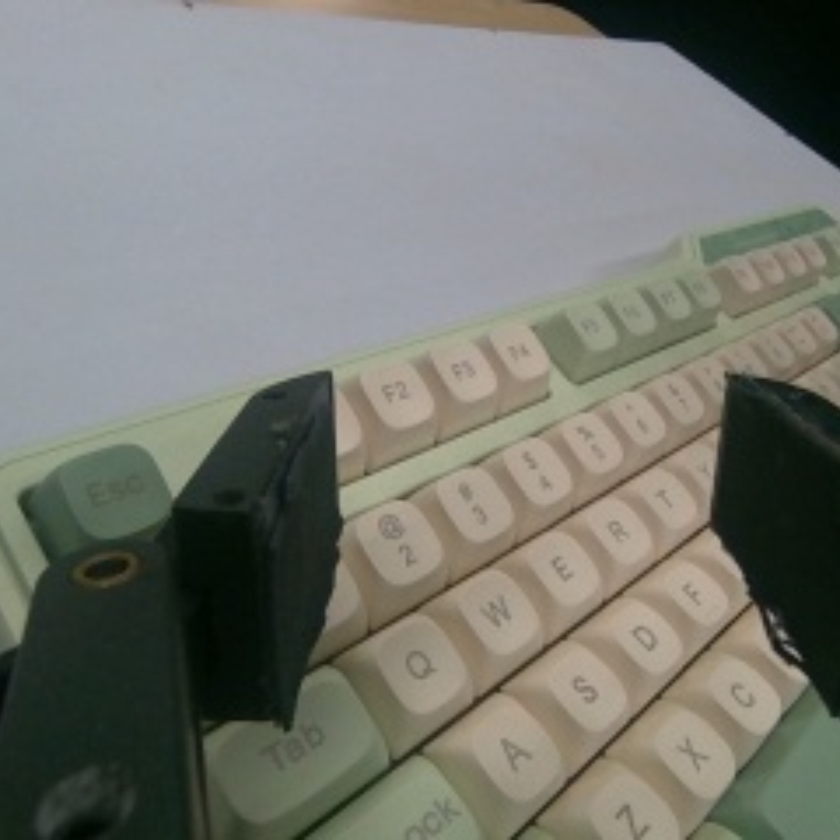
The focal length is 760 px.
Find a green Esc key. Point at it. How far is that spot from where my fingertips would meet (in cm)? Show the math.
Where the fingertips would meet: pixel (519, 433), depth: about 11.2 cm
Green Esc key: pixel (99, 498), depth: about 11.2 cm
Forward = object depth - fingertip depth = 11.2 - 11.2 = 0.0 cm
Right of the fingertips: about -6.2 cm
Down from the fingertips: about 1.0 cm
Distance = sqrt(forward^2 + right^2 + down^2) = sqrt(0.0^2 + (-6.2)^2 + 1.0^2) = 6.3 cm
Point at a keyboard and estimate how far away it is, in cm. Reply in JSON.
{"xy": [551, 691], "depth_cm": 12.6}
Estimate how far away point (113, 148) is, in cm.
23.8
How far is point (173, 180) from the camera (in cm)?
23.8
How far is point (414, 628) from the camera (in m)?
0.124
